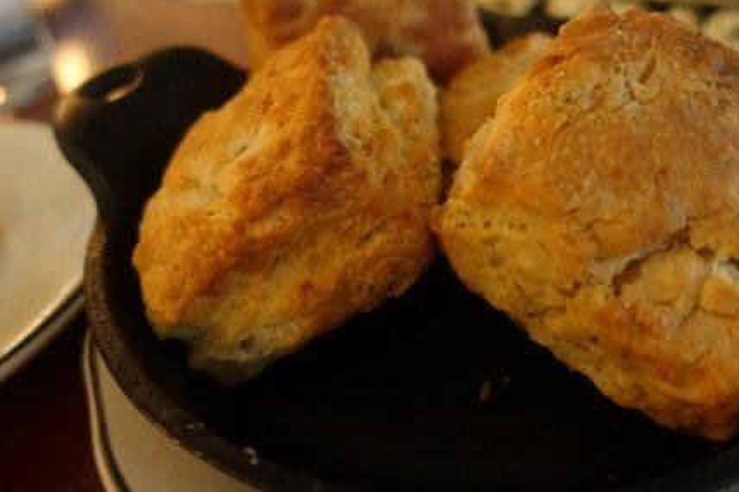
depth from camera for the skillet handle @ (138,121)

Close to 19.5 cm.

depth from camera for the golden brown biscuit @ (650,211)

Close to 14.2 cm.

